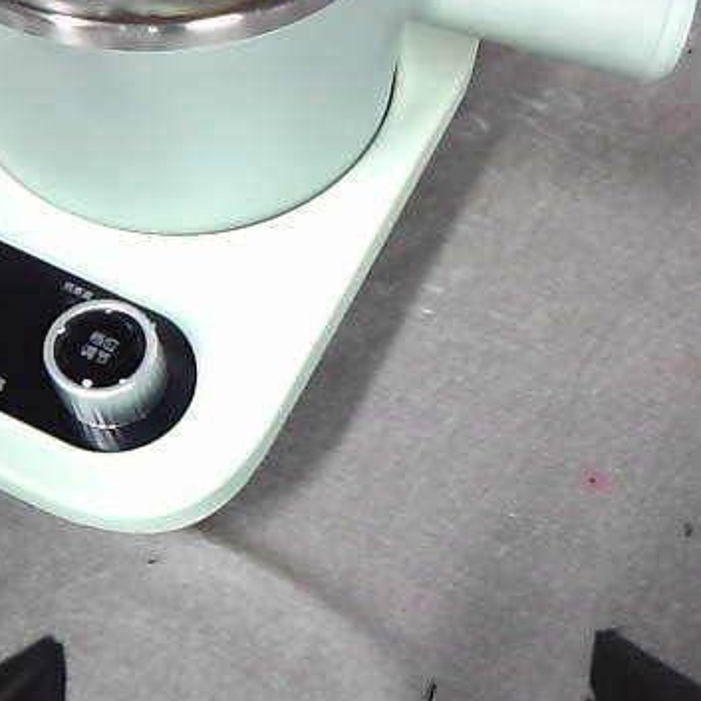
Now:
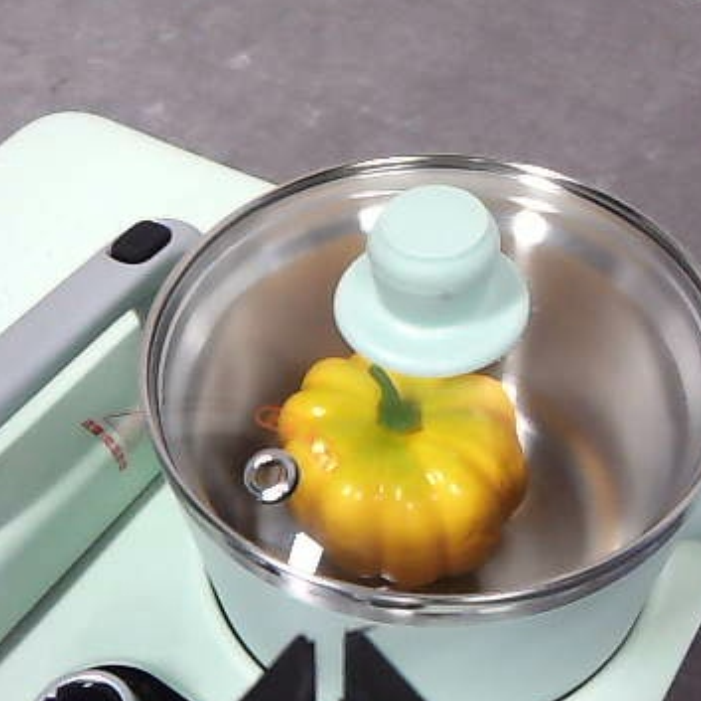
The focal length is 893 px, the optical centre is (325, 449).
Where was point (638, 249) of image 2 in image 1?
out of view
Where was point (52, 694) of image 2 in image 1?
out of view
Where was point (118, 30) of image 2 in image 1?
out of view
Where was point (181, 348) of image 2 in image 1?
out of view
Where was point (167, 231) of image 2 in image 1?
out of view
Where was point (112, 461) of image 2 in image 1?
out of view
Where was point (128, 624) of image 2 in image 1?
out of view
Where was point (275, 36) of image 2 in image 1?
out of view
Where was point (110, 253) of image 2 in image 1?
out of view
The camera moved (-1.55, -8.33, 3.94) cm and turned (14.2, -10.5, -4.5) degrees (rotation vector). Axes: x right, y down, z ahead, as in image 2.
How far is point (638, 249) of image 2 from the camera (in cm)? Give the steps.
Same point in image 1: out of view, so can't triangulate
Depth ≈ 25.5 cm
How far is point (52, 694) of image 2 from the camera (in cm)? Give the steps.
Same point in image 1: out of view, so can't triangulate
Depth ≈ 26.4 cm
